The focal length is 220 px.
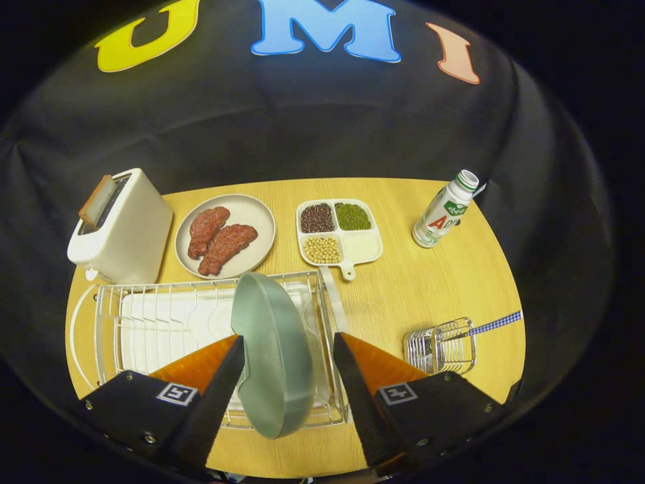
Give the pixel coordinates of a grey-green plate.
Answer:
(271,349)

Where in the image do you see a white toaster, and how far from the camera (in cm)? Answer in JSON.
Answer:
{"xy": [123, 228], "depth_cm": 24.3}

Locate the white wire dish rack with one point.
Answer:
[154, 323]

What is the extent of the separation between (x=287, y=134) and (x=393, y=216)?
13.05 inches

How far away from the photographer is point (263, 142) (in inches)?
18.73

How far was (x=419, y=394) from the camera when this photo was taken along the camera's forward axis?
59mm

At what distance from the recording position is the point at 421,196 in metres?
0.51

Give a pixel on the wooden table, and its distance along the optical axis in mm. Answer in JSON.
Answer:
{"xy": [428, 282], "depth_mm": 383}

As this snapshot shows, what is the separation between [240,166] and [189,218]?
0.22 m

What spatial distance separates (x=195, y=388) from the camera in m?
0.06

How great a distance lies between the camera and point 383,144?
54.6cm

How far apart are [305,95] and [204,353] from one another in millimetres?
535

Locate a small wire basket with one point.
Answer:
(441, 346)

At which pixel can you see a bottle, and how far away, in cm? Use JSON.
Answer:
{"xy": [444, 210], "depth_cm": 33.3}

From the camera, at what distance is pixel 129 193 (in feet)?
0.84

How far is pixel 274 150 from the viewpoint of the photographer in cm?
50.3

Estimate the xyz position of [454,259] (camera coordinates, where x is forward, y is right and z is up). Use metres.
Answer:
(0.416, 0.289, -0.040)

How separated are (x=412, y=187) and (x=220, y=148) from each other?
0.50 metres

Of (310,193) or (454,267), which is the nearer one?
(454,267)

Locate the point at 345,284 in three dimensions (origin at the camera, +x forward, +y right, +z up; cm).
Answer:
(37.0, 4.1, -8.3)

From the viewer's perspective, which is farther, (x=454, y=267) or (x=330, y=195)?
(x=330, y=195)

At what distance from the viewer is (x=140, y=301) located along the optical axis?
287mm

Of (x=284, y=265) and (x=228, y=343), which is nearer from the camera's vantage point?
(x=228, y=343)
